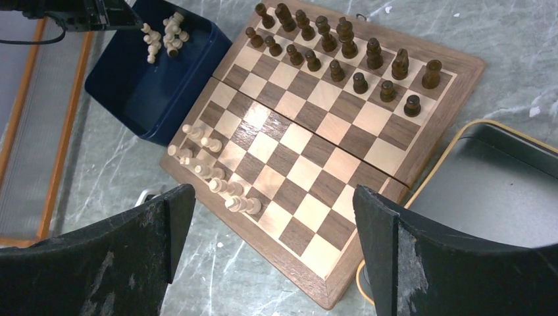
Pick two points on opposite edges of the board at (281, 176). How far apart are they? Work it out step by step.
Real size ≈ 14.2 cm
Endpoints: (244, 238), (310, 131)
Size in the image = sqrt((310 - 244)^2 + (238 - 131)^2) = 126 px
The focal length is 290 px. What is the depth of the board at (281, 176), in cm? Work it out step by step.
Distance = focal length * real size / size in the image = 290 * 14.2 / 126 = 32.7 cm
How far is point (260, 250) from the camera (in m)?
0.313
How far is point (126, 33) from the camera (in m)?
0.453
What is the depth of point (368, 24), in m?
0.329
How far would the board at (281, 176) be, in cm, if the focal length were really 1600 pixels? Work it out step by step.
Distance = focal length * real size / size in the image = 1600 * 14.2 / 126 = 180.3 cm
